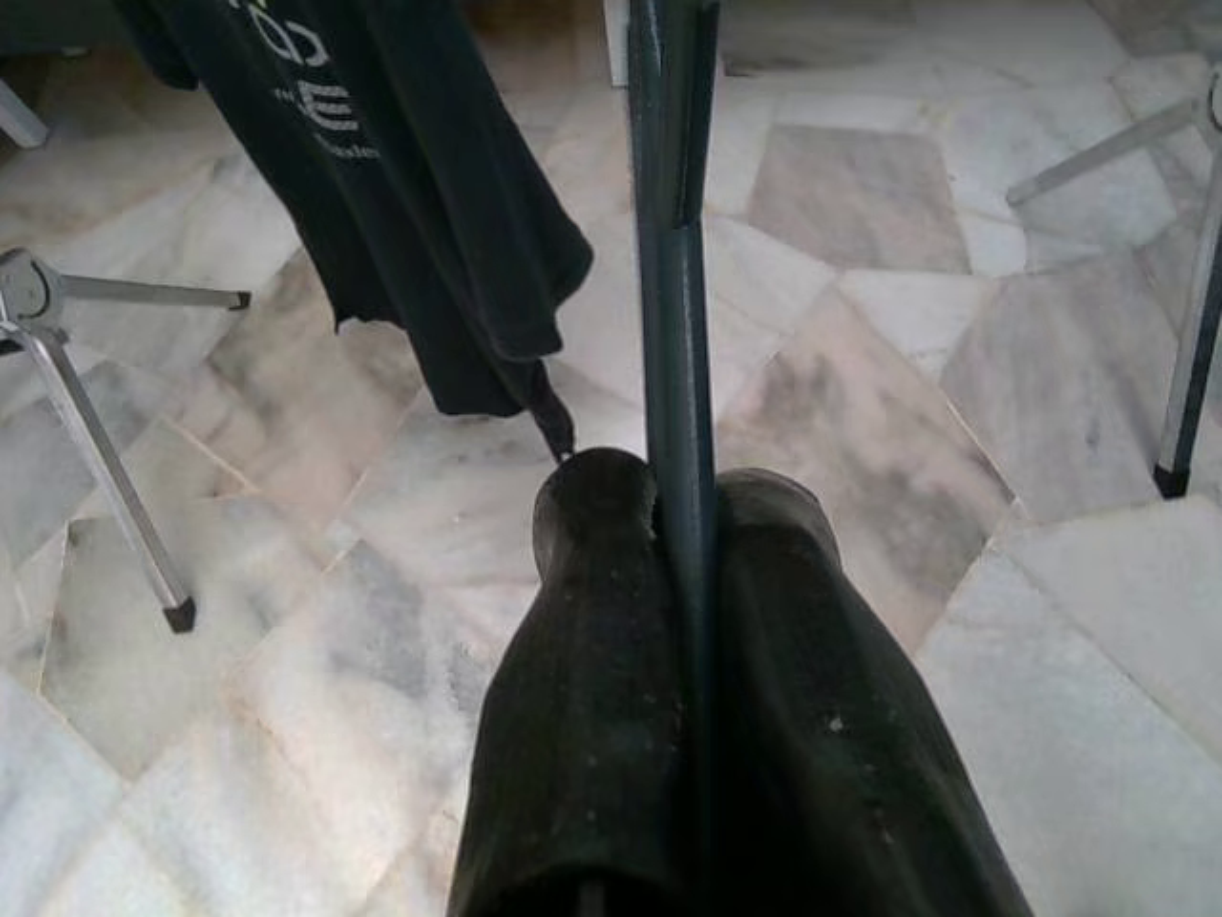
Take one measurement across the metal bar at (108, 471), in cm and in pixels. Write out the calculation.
Real span ≈ 34.6 cm
Endpoints: (26, 326), (193, 622)
Apparent span = √((193 - 26)² + (622 - 326)²) = 340 px
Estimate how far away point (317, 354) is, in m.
1.015
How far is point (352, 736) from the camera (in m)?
0.783
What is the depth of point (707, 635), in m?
0.070
